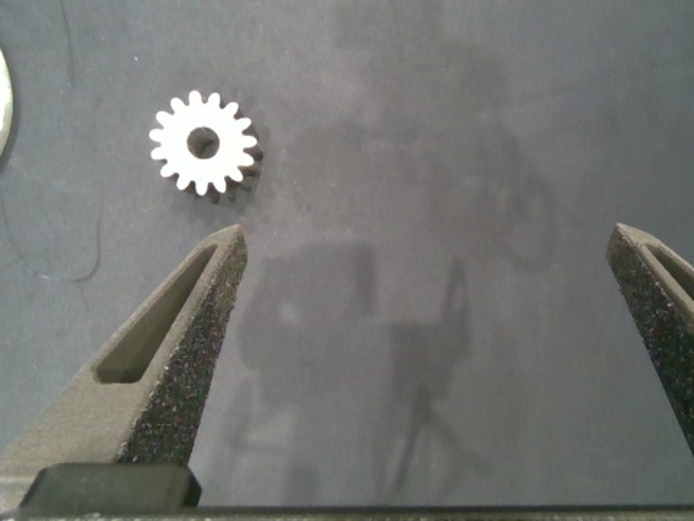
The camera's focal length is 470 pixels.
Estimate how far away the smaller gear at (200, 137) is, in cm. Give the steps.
Actual span ≈ 4.6 cm
Endpoints: (182, 102), (226, 188)
Apparent span = √((226 - 182)² + (188 - 102)²) = 97 px
Distance = focal length × actual span / apparent span = 470 × 4.6 / 97 = 22.3 cm
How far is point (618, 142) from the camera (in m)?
0.288
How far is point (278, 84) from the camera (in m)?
0.261
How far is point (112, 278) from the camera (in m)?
0.252
